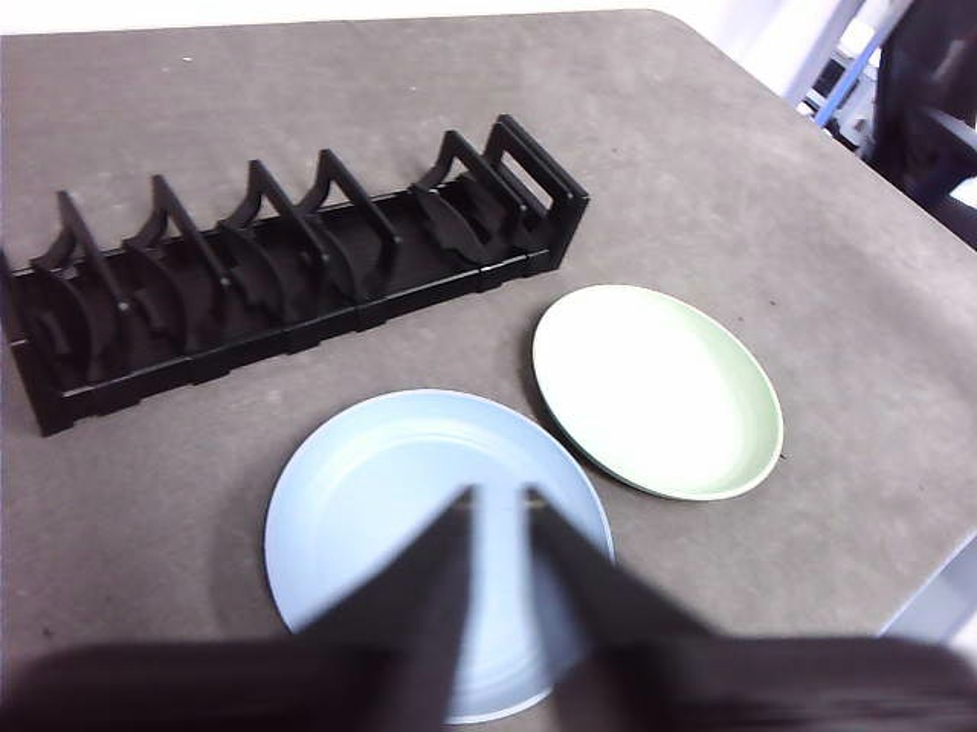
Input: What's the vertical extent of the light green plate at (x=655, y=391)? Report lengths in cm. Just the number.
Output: 1.7
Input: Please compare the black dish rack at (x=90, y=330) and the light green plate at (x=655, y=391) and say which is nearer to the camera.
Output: black dish rack
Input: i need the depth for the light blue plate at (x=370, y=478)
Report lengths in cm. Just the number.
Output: 42.4
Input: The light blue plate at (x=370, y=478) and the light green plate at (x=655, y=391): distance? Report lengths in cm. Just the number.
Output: 24.0
